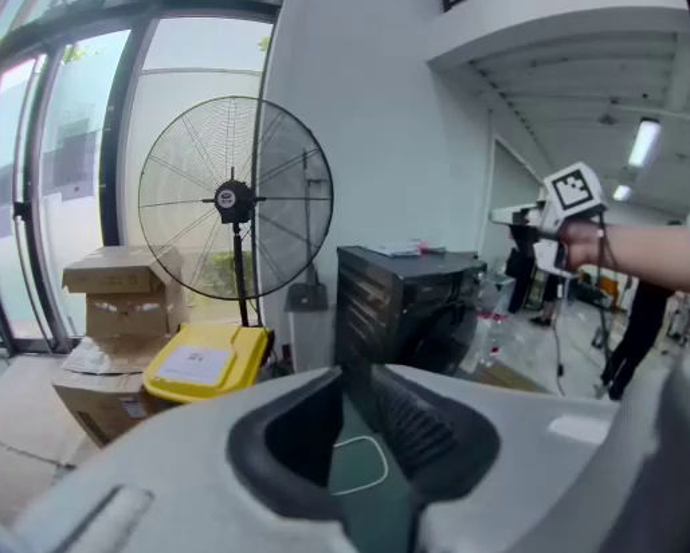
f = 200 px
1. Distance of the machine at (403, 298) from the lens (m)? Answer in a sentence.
Along the camera's viewing axis, the machine at (403, 298) is 0.59 m out.
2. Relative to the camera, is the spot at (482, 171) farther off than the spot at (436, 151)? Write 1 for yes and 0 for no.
1
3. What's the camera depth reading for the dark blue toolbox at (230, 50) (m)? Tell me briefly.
This photo doesn't show any dark blue toolbox.
